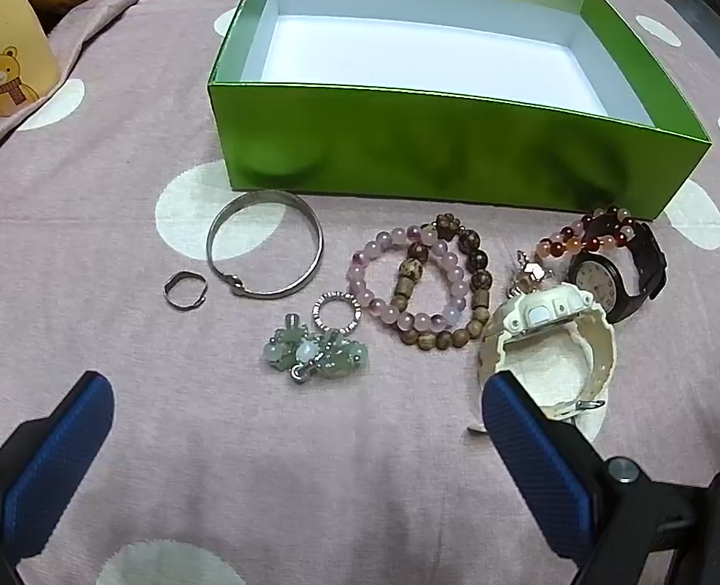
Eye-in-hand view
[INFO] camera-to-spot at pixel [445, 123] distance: 19.4 centimetres
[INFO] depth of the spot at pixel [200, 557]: 15.4 centimetres
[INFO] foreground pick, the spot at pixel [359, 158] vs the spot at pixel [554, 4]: the spot at pixel [359, 158]
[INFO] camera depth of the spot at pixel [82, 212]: 22.4 centimetres
